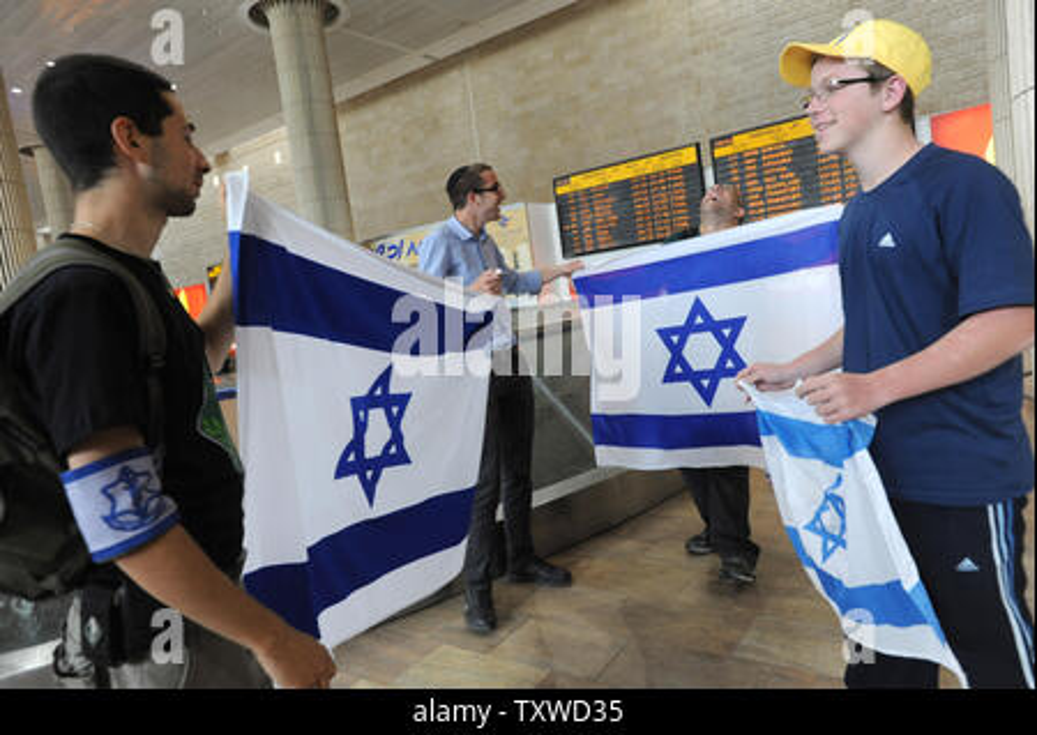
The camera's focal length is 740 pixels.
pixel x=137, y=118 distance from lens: 1.22 m
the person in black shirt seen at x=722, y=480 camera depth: 2.77 m
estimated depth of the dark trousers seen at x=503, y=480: 2.88 m
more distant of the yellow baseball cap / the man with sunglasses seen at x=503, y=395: the man with sunglasses
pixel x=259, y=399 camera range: 1.51 m
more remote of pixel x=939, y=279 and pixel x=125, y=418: pixel x=939, y=279
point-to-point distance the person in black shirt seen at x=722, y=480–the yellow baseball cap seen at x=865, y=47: 1.74 m
